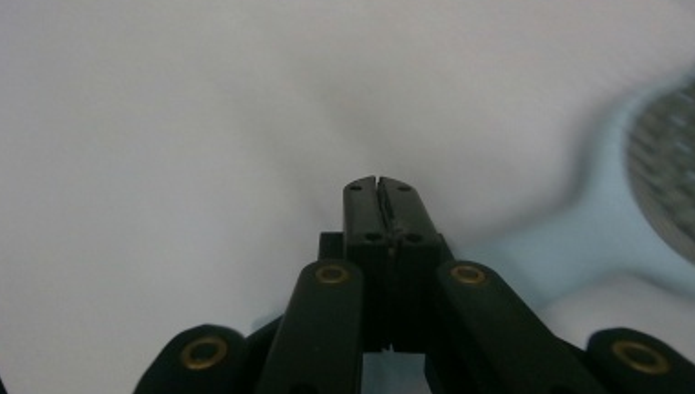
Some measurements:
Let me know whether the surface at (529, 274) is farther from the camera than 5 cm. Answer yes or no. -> yes
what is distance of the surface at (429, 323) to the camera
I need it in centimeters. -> About 7.7 cm.
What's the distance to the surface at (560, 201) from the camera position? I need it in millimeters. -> It's 132 mm away.
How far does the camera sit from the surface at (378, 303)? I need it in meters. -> It's roughly 0.079 m from the lens.
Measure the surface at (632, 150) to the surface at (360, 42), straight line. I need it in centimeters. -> About 10.4 cm.
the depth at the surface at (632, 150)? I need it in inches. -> 5.5 in from the camera.
